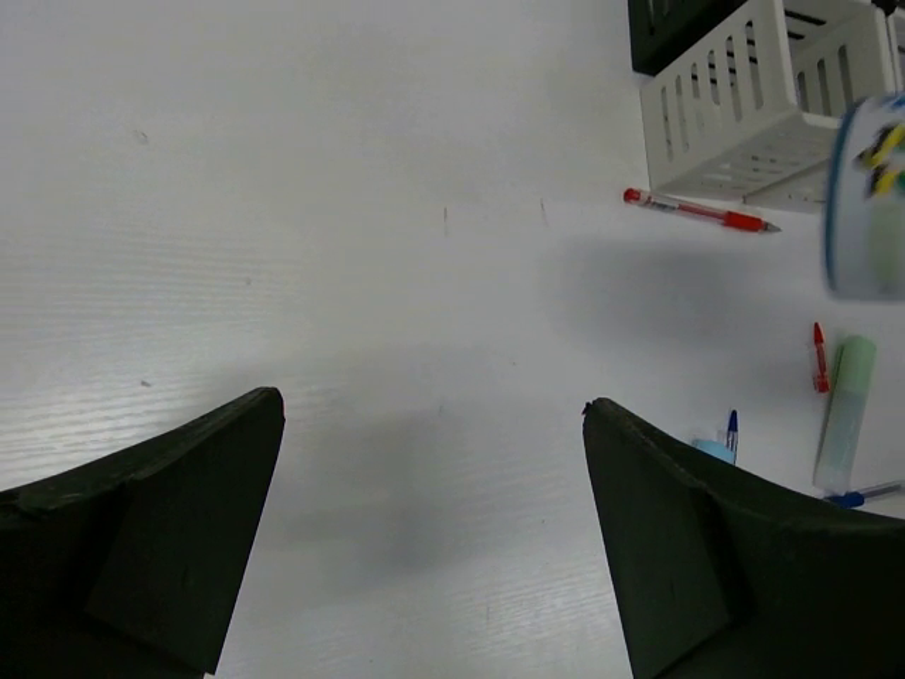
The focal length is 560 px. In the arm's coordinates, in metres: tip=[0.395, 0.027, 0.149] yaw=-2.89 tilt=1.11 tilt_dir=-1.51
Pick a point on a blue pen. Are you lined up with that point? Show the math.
Blue pen: at (733, 416)
Spot straight below the gripper: (340, 425)
Error right in the picture: about 0.258 m
Error up in the picture: about 0.012 m
Picture right, in the arm's axes = (cos(yaw), sin(yaw)) = (cos(-2.89), sin(-2.89)) = (-0.969, -0.249)
Picture up, in the arm's axes = (-sin(yaw), cos(yaw)) = (0.249, -0.969)
Move = error right * picture right + error up * picture up = 0.258 * (-0.969, -0.249) + 0.012 * (0.249, -0.969) = (-0.247, -0.076) m
New position = tip + move = (0.395, 0.027) + (-0.247, -0.076) = (0.148, -0.049) m
Length of the move = sqrt((-0.247)^2 + (-0.076)^2) = 0.258 m
Lined up (within 0.02 m)? 0.258 >= 0.02, so no
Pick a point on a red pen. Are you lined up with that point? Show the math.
Red pen: at (733, 219)
Spot straight below the gripper: (340, 425)
Error right in the picture: about 0.262 m
Error up in the picture: about 0.147 m
Picture right, in the arm's axes = (cos(yaw), sin(yaw)) = (cos(-2.89), sin(-2.89)) = (-0.969, -0.249)
Picture up, in the arm's axes = (-sin(yaw), cos(yaw)) = (0.249, -0.969)
Move = error right * picture right + error up * picture up = 0.262 * (-0.969, -0.249) + 0.147 * (0.249, -0.969) = (-0.217, -0.208) m
New position = tip + move = (0.395, 0.027) + (-0.217, -0.208) = (0.178, -0.181) m
Length of the move = sqrt((-0.217)^2 + (-0.208)^2) = 0.301 m
Lined up (within 0.02 m)? 0.301 >= 0.02, so no
